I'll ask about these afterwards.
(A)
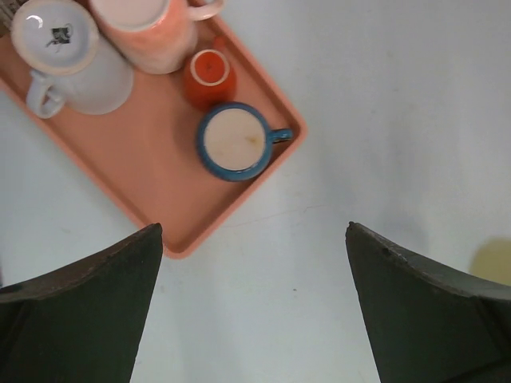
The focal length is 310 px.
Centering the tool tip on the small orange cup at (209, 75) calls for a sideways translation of 4.4 centimeters to the left.
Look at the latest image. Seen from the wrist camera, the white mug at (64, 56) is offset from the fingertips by 16.1 centimeters to the left.
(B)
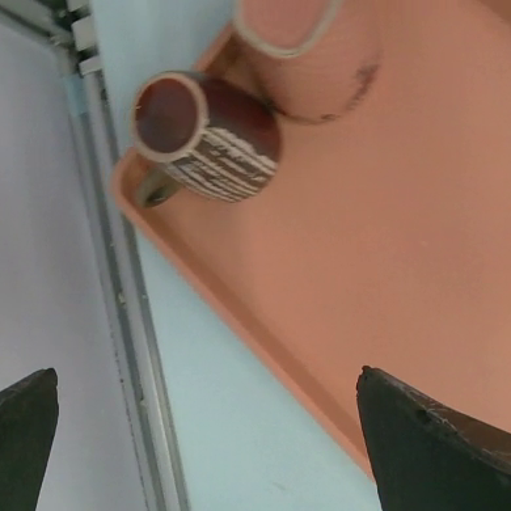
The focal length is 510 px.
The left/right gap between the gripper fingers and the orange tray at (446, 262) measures 13.4 centimeters to the right.
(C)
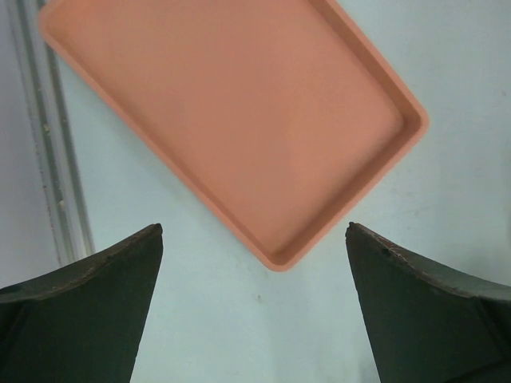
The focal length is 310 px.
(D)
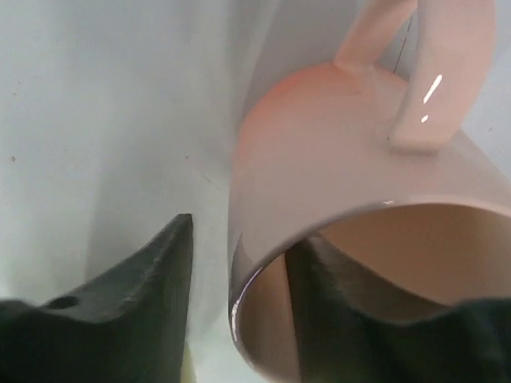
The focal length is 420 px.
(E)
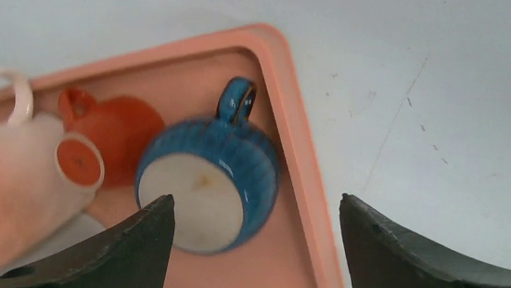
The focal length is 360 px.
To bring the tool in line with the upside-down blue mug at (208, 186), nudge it left.
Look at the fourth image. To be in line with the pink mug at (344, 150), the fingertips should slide 2.7 centimeters to the right.
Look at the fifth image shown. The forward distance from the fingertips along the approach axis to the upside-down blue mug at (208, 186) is 3.1 centimeters.
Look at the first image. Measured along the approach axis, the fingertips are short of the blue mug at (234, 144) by 15.8 centimeters.
